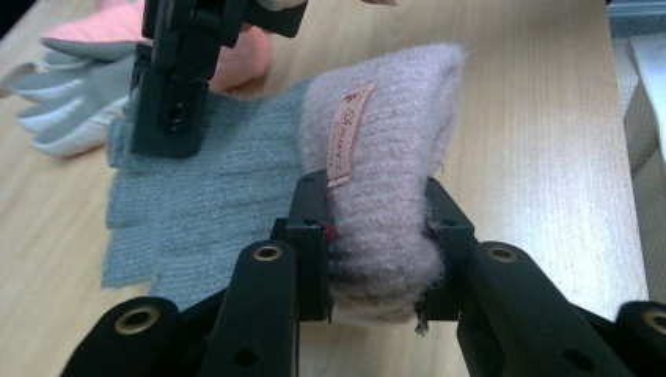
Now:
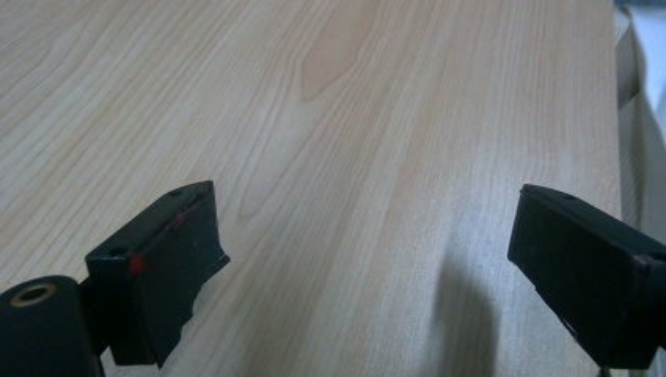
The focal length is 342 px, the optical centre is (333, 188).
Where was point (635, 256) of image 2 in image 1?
on the gripper
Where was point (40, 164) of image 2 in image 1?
hidden
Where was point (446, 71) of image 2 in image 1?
[462, 186]
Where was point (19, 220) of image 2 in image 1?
out of view
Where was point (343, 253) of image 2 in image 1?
out of view
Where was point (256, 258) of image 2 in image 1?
out of view
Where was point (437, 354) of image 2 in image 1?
out of view
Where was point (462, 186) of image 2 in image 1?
hidden
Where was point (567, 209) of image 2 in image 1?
on the gripper
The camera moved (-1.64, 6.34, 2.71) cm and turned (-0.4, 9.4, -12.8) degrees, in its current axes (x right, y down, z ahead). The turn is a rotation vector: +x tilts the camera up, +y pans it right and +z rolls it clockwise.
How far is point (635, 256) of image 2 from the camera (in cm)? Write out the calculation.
Match in image 1: it moves with the camera, so can't triangulate
Depth by eye ≈ 5.8 cm
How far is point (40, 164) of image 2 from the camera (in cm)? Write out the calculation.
Match in image 1: hidden, so can't triangulate
Depth by eye ≈ 13.3 cm
